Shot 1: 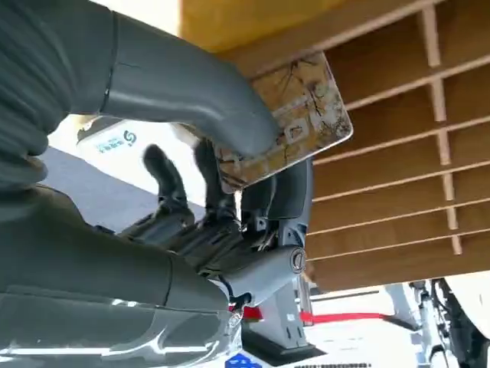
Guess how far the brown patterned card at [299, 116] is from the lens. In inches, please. 5.4 inches
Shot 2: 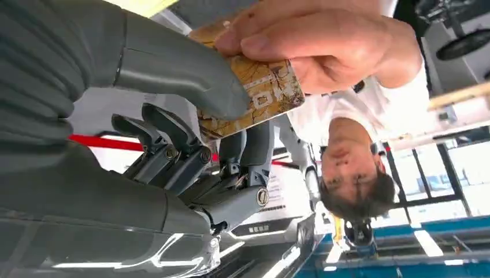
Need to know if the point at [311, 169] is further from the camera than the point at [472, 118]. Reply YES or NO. NO
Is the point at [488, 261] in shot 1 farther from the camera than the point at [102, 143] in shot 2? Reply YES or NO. NO
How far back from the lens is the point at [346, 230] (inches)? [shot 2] 66.8 inches
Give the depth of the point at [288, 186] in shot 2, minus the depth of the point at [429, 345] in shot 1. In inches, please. 165.3 inches
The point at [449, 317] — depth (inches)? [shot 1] 66.6 inches
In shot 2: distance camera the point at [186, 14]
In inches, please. 60.0 inches
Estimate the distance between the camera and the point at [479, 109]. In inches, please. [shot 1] 5.3 inches
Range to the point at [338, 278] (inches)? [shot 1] 9.4 inches
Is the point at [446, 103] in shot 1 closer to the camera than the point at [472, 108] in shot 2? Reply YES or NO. YES
